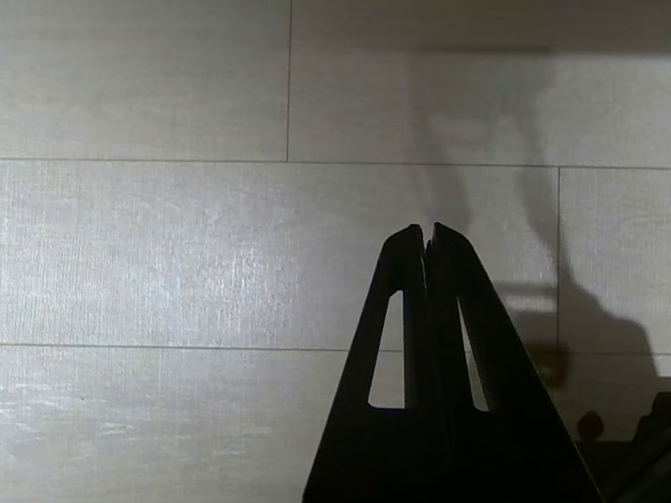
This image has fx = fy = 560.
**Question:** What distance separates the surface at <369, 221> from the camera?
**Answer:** 59.5 centimeters

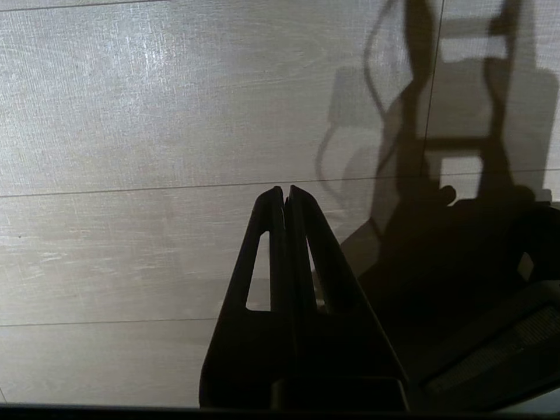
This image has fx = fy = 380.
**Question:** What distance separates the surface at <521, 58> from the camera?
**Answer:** 41.0 centimeters

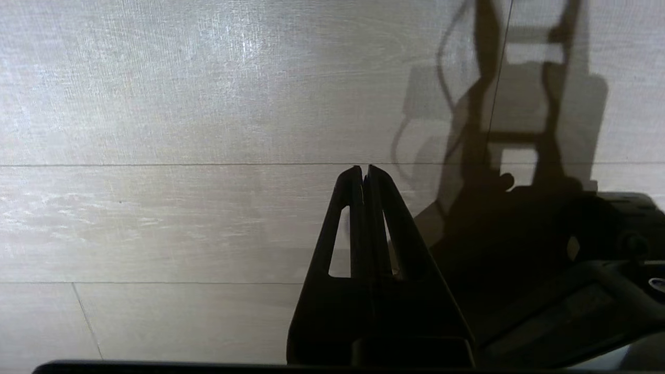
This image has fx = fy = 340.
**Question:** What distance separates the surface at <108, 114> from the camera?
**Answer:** 43.2 centimeters

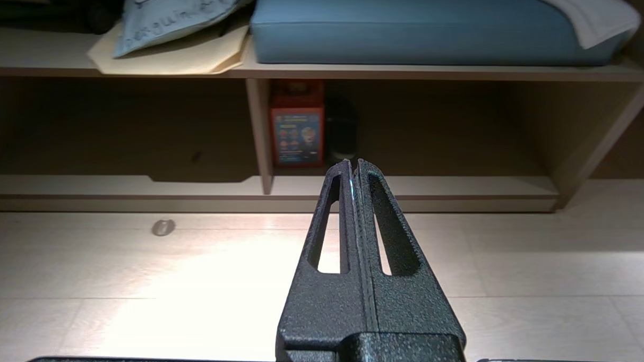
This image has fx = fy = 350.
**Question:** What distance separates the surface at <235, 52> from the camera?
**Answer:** 66.9 centimeters

